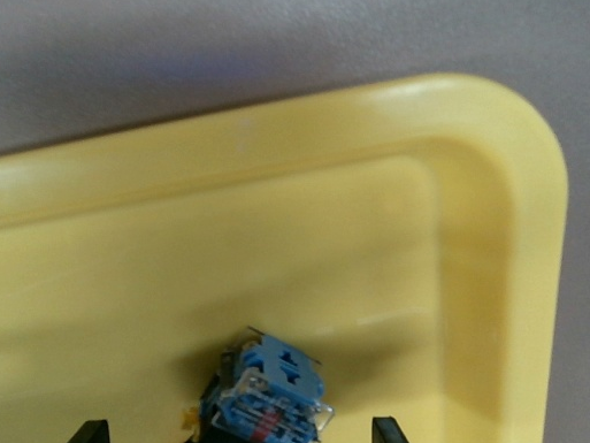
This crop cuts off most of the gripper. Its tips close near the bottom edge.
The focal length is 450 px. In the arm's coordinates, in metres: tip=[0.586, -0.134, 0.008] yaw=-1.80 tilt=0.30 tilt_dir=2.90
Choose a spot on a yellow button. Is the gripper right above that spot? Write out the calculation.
Yellow button: pixel (245, 435)
Where the gripper would land: (241, 426)
Offset right in the picture ≈ 0.002 m
Offset up in the picture ≈ 0.013 m (as if seen from straight overhead; perspective puts the point's pixel below the landing spot)
Picture right, in the arm's axes = (cos(yaw), sin(yaw)) = (cos(-1.80), sin(-1.80)) = (-0.227, -0.974)
Picture up, in the arm's axes = (-sin(yaw), cos(yaw)) = (0.974, -0.227)
Move = offset right × picture right + offset up × picture up = 0.002 × (-0.227, -0.974) + 0.013 × (0.974, -0.227) = (0.012, -0.005) m
Target = tip + move = (0.586, -0.134) + (0.012, -0.005) = (0.598, -0.139) m
Distance to move = √(0.012² + (-0.005)²) = 0.013 m
Lined up (within 0.02 m)? 0.013 < 0.02, so yes
